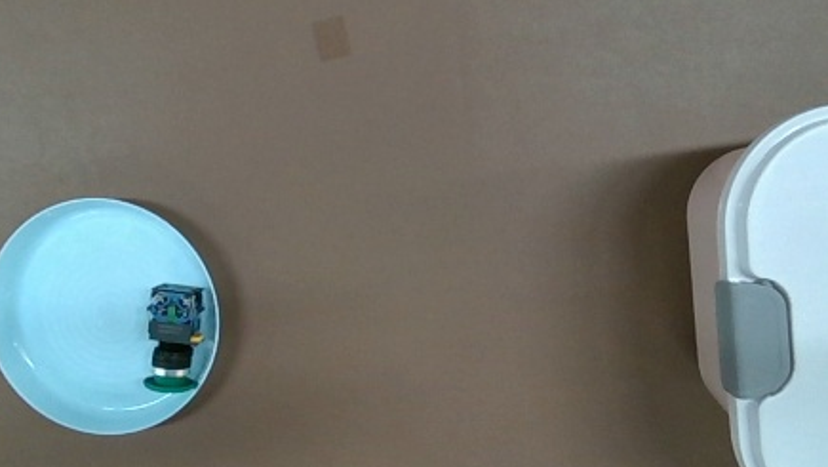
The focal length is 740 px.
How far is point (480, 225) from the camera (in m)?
0.551
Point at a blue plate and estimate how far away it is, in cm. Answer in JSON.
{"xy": [75, 273], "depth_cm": 57.8}
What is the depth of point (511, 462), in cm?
57.2
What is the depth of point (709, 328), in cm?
45.9
